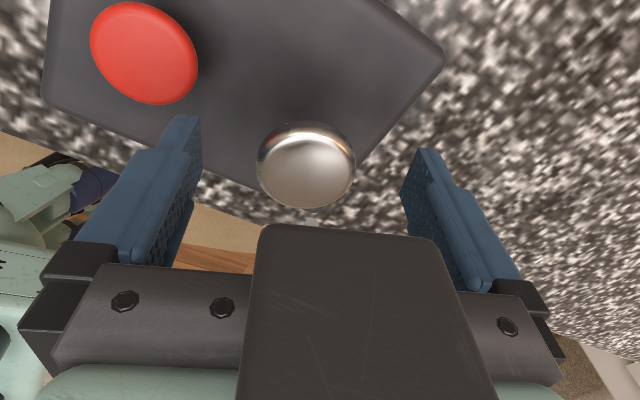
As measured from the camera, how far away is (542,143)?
231 millimetres

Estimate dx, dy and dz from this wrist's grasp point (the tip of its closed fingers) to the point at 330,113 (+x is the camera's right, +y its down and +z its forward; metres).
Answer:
(0.011, -0.028, 0.027)

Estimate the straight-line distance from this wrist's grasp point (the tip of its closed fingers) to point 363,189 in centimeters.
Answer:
10.0

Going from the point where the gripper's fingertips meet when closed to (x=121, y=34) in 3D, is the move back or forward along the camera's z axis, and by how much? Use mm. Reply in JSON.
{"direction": "back", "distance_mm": 28}

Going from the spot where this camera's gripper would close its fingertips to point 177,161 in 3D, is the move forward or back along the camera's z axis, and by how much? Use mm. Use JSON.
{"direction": "back", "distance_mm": 41}

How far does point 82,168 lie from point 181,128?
0.642m

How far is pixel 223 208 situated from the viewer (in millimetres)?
255

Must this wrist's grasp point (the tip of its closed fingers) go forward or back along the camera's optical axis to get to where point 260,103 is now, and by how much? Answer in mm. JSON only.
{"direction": "forward", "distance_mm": 21}

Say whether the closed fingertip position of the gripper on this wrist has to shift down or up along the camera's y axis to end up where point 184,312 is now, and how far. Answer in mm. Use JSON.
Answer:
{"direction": "down", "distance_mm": 40}

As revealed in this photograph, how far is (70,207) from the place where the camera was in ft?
2.048

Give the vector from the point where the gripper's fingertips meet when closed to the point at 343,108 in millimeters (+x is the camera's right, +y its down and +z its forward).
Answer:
(18, -30, 26)

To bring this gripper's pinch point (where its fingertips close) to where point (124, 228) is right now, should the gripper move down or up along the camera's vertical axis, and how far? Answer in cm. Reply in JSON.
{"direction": "down", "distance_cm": 2.6}

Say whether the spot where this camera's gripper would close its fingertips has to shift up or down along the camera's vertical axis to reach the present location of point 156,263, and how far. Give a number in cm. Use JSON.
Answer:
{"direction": "down", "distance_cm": 3.9}

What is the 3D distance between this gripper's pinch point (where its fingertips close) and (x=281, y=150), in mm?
22

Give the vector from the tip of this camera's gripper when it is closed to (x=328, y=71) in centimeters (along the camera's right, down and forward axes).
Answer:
(0.9, -4.4, 1.2)

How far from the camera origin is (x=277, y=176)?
0.146m

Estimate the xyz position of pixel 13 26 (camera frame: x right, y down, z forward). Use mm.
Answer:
(-148, -84, 165)

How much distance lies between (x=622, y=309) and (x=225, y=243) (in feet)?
4.907

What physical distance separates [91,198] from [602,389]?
81.26 inches

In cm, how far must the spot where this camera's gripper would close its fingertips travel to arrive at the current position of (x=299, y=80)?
4.3
